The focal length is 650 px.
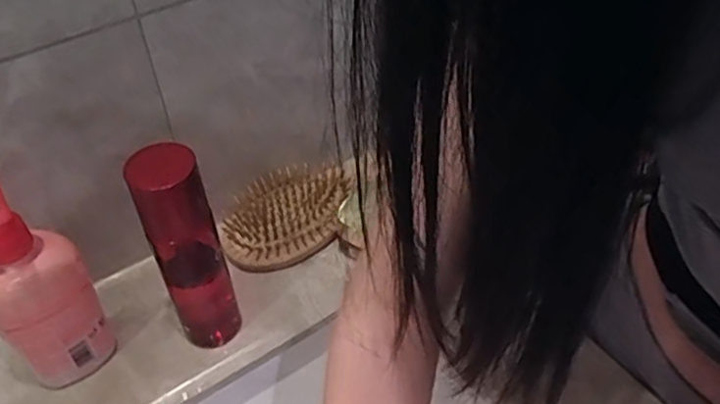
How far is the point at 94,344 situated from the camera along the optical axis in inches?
19.06

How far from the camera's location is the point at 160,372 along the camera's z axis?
494mm

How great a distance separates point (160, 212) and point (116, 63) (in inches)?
4.50

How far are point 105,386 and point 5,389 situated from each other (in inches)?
3.05

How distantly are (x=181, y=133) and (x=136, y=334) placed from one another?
0.164 metres

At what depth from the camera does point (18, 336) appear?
1.418 feet

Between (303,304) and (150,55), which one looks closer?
(150,55)

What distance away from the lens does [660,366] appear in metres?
0.446

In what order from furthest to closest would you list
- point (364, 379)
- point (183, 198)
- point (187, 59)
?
point (187, 59) > point (183, 198) > point (364, 379)

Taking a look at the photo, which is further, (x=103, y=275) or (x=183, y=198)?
(x=103, y=275)

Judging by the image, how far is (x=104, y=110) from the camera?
46.6 centimetres

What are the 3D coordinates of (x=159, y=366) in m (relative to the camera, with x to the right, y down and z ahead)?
(-0.154, 0.126, 0.496)

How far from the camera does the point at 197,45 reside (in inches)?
18.84

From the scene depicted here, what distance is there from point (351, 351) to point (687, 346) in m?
0.226

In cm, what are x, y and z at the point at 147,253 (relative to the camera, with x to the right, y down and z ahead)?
(-18.7, 4.5, 57.1)

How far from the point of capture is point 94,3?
412 mm

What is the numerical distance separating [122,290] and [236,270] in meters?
0.098

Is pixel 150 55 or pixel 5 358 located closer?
pixel 150 55

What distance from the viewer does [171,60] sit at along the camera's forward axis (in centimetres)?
47.2

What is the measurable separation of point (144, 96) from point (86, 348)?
0.191 m

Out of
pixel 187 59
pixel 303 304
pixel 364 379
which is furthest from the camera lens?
pixel 303 304

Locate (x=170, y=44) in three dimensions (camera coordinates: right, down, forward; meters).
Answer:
(-0.136, -0.113, 0.463)

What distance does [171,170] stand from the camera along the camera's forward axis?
1.292ft
